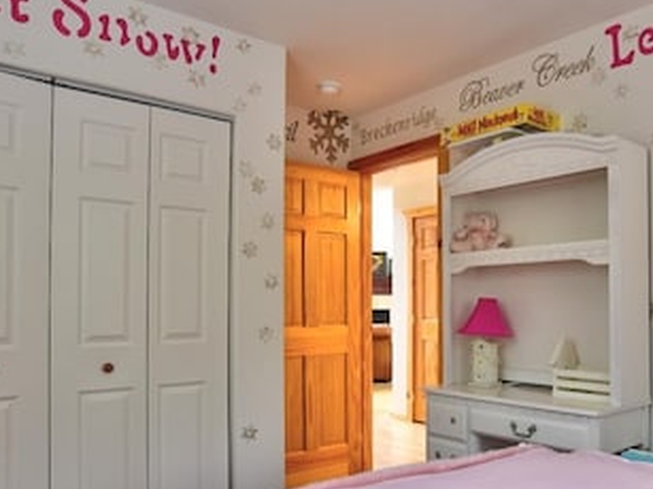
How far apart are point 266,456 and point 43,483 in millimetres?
967

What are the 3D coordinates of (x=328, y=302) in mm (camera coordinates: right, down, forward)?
(25, 379, 3879)

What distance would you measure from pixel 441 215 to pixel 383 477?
2050 mm

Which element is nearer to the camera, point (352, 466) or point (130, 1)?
point (130, 1)

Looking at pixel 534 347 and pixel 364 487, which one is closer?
pixel 364 487

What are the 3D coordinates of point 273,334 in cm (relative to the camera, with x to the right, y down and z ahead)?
(-25, 45, 303)

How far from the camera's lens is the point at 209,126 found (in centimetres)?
297

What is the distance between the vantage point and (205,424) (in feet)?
9.23

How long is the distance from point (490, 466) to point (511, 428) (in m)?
1.00

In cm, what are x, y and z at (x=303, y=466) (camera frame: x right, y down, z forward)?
(-13, 136, 367)

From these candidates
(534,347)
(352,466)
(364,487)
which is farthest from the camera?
(352,466)

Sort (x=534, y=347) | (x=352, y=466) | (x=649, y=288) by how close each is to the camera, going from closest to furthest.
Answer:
(x=649, y=288)
(x=534, y=347)
(x=352, y=466)

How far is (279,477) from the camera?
117 inches

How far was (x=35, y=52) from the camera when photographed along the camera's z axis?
2547mm

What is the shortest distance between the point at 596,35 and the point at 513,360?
1.58 m

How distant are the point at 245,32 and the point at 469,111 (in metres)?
1.22

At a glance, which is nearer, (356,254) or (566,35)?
(566,35)

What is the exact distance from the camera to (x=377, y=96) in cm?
381

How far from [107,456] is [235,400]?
59 centimetres

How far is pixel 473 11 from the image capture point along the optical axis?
8.90ft

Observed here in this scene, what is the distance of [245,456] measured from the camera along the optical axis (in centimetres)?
288

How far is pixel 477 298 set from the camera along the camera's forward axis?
10.7 feet

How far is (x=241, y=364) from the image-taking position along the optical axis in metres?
2.93
